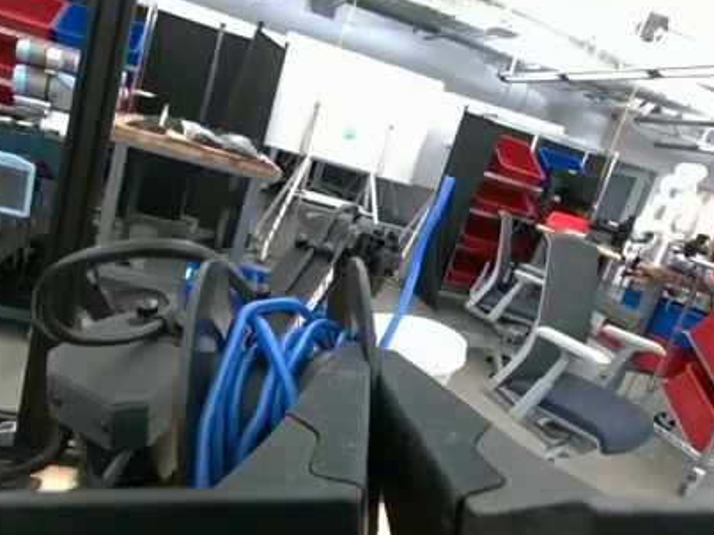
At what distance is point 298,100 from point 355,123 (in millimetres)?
528

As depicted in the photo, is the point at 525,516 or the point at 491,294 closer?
the point at 525,516

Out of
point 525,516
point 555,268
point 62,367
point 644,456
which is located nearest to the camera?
point 525,516

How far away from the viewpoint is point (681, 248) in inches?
135.35

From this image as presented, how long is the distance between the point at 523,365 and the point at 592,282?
2.266 ft

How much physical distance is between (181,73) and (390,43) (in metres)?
2.401

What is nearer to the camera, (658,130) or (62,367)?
(62,367)

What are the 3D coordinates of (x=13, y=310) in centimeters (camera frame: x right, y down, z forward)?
(-145.0, 18.3, 230.3)

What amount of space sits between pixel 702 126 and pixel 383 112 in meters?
3.122

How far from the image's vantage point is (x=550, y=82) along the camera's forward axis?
5.849 m

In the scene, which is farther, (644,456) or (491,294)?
(491,294)

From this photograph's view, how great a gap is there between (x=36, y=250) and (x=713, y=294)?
3.540 m

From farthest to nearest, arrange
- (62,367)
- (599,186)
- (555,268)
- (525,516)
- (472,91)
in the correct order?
(472,91) > (599,186) > (555,268) > (62,367) > (525,516)

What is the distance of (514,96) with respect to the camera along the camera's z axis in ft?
19.152

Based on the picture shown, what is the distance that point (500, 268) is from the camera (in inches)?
149.40

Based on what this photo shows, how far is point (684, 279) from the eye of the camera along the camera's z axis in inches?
131.36

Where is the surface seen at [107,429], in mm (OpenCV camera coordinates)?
(-115, 75, 254)

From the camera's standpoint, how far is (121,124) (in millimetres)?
2255

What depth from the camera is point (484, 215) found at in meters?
4.744

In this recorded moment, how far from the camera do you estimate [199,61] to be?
3.854 metres

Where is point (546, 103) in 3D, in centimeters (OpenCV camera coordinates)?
(188.3, -164.1, 588.9)

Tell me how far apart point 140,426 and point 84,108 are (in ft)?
1.339

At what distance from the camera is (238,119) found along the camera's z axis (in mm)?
3748
